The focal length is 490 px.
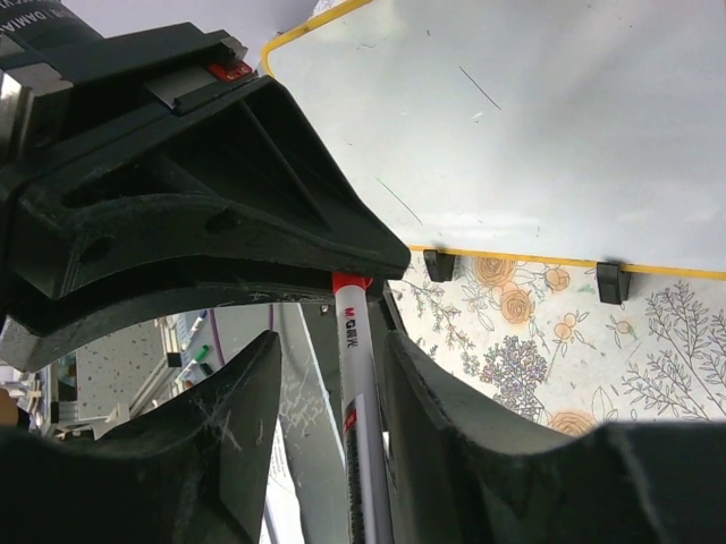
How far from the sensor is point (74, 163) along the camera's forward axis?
9.3 cm

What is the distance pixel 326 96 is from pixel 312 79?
0.016 metres

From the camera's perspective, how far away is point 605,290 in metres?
0.324

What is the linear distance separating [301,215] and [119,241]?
63 millimetres

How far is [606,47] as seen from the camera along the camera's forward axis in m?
0.225

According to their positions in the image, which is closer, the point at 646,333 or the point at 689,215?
the point at 689,215

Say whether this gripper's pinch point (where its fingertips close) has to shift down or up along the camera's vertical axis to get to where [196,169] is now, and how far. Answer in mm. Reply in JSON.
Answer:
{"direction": "up", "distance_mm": 49}

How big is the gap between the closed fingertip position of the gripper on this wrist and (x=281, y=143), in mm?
68

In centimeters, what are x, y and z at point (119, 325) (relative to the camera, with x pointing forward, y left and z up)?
(13.2, 6.8, -1.5)

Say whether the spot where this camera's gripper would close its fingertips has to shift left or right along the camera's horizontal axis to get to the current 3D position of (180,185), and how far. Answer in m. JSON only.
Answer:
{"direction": "left", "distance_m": 0.034}

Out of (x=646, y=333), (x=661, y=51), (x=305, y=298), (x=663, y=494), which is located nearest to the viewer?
(x=663, y=494)

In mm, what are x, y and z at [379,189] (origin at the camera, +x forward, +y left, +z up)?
(416, -13, 69)

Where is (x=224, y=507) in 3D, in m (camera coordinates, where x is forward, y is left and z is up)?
(0.070, 0.020, -0.034)

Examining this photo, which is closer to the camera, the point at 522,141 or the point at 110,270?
the point at 110,270

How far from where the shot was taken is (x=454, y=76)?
0.285 meters

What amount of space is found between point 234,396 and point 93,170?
53 millimetres

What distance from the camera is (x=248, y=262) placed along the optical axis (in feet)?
0.497

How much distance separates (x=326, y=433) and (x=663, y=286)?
0.373 meters

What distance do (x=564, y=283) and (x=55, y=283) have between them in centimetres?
35.0

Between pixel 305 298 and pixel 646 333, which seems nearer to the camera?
pixel 305 298

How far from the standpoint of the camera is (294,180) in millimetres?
152

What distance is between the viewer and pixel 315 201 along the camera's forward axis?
0.534 feet

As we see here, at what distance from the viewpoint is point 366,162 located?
398mm

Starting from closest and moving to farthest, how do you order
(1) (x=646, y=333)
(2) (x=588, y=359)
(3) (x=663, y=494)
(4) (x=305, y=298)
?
(3) (x=663, y=494)
(4) (x=305, y=298)
(1) (x=646, y=333)
(2) (x=588, y=359)

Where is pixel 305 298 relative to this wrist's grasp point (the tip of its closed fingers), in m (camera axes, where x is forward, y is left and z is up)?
(0.020, 0.010, 0.011)

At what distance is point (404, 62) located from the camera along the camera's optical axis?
299mm

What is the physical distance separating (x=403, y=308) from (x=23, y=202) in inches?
16.58
